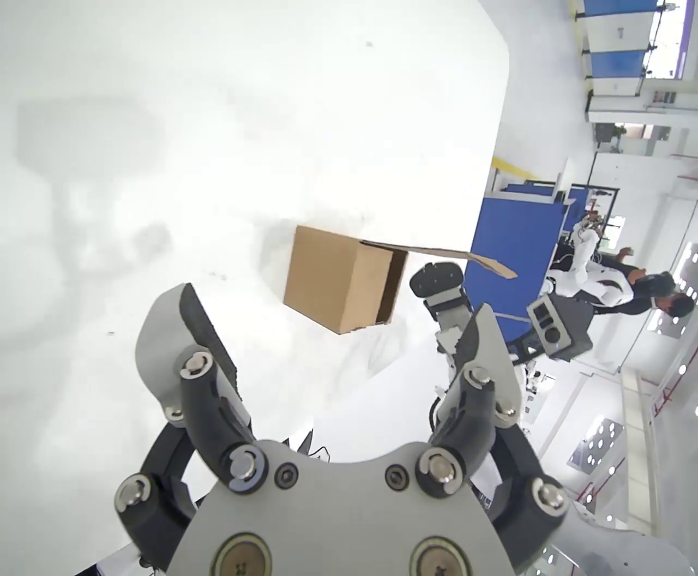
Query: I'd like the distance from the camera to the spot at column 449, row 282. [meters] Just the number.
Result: 0.30
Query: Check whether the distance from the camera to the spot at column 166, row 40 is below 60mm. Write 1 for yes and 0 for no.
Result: 0
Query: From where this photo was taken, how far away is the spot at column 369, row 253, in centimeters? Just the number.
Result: 22
